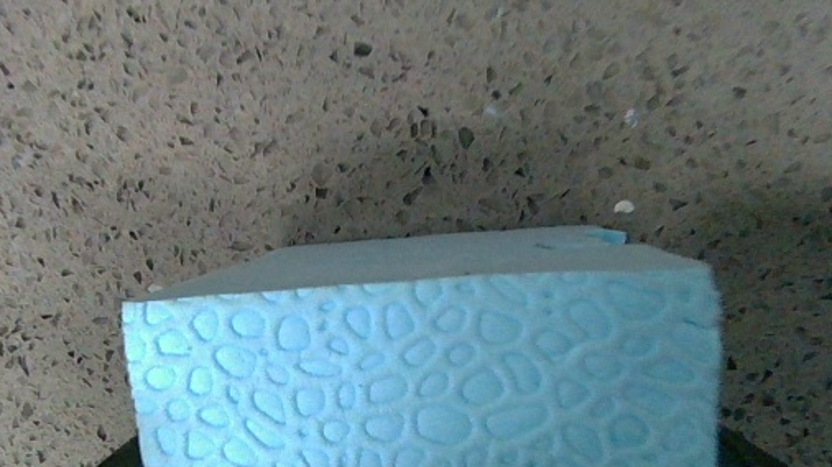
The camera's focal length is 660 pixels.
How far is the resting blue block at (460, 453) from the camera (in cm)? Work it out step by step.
Real span ≈ 5.7 cm
Edges: (143, 453), (714, 453)
Span in the image = 714 - 143 = 571 px
Depth = focal length × real span / span in the image = 660 × 5.7 / 571 = 6.6 cm
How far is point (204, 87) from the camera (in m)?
0.119
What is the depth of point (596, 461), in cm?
6.3
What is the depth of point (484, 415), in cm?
6.4
